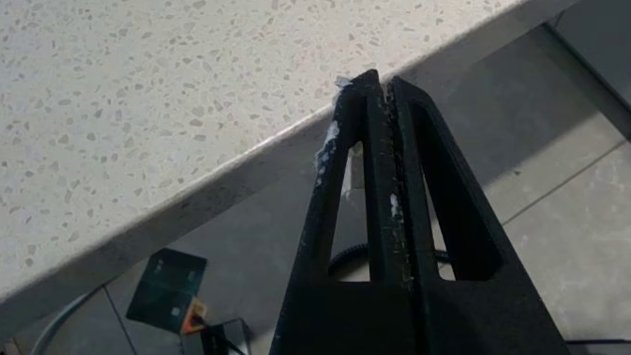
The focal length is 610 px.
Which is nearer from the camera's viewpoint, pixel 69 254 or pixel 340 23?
pixel 69 254

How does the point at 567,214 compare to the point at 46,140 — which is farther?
the point at 567,214

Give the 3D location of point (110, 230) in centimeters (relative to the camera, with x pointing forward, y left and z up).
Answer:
(23.7, 7.8, -2.0)

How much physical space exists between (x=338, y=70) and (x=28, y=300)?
15.2 cm

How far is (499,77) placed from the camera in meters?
1.232

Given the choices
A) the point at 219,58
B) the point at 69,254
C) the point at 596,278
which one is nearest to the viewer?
the point at 69,254

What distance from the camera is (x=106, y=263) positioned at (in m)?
0.249

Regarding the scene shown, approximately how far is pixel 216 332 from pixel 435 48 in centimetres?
86.5

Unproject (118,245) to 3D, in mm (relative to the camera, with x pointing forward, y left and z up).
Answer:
(244, 76, -26)

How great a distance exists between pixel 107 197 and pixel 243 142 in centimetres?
5.7

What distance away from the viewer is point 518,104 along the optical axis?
120.5 centimetres

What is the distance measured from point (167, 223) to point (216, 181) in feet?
0.087

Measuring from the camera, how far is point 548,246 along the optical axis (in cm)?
109.2

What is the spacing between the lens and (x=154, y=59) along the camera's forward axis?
0.263 metres

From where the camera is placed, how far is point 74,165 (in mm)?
247

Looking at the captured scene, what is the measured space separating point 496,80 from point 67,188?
1110 mm

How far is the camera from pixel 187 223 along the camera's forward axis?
0.262m

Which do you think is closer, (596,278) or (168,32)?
(168,32)

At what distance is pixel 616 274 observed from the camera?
1.067 meters

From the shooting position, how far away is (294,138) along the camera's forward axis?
0.832 ft

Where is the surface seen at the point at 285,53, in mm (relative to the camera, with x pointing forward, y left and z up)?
(262, 12, 54)

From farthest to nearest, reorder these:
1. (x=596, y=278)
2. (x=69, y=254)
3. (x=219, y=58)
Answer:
(x=596, y=278), (x=219, y=58), (x=69, y=254)
